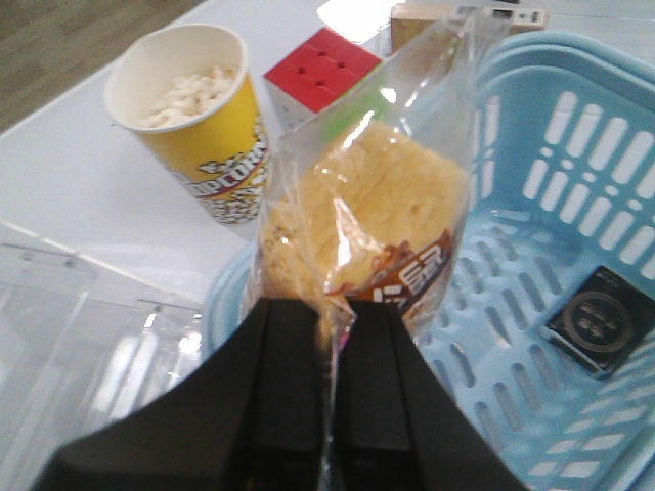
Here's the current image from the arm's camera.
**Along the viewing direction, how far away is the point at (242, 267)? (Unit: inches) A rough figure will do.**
12 inches.

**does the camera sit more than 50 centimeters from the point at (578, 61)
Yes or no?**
No.

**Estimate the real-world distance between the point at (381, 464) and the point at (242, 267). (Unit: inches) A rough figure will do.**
9 inches.

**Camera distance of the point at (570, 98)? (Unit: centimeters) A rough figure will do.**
35 centimeters.

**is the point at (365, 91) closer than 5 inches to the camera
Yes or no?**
No.

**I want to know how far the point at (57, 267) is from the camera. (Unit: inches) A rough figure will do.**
16 inches.

